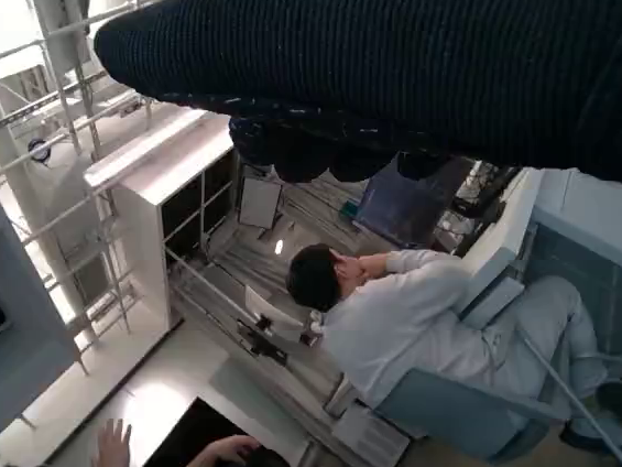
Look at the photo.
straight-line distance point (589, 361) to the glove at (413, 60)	1167 millimeters
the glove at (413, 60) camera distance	60 millimeters
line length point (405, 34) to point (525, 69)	16 millimeters
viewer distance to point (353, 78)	63 millimeters
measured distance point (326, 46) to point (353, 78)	6 millimeters
